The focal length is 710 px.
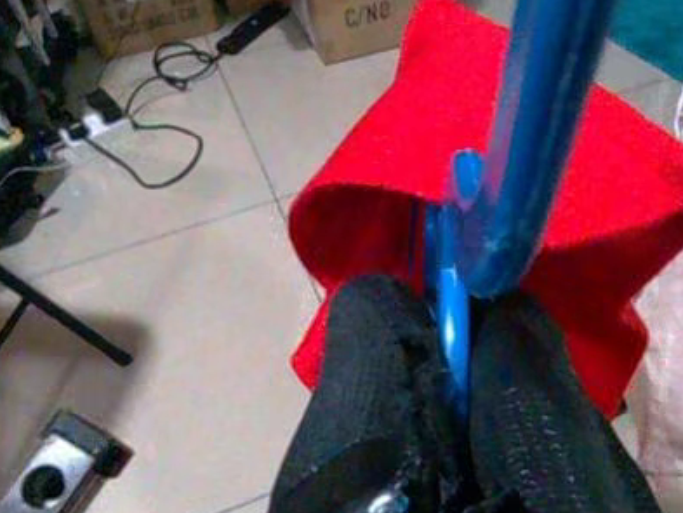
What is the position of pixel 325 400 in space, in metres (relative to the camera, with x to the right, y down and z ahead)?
(-0.001, 0.014, 0.069)

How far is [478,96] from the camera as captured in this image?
0.354 ft

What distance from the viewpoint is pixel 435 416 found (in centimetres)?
6.6

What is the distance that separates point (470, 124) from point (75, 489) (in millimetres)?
115

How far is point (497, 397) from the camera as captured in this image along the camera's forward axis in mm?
66

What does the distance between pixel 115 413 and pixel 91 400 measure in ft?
0.169

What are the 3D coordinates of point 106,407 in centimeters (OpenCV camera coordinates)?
(-35.8, 23.1, 109.5)

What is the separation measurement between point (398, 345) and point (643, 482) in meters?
0.027

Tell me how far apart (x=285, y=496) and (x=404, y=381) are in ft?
0.050

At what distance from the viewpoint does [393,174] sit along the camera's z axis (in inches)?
3.84

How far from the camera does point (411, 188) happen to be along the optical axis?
0.306 feet

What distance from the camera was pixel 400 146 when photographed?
103 millimetres

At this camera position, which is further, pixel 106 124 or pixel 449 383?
pixel 106 124

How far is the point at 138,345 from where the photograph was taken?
3.787 ft

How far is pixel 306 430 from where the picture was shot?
0.068 meters

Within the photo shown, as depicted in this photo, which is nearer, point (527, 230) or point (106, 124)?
point (527, 230)

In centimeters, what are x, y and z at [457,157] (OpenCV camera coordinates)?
(1.4, -1.2, 8.0)

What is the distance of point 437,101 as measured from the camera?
0.365 feet

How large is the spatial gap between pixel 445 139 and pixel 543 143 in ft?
0.156
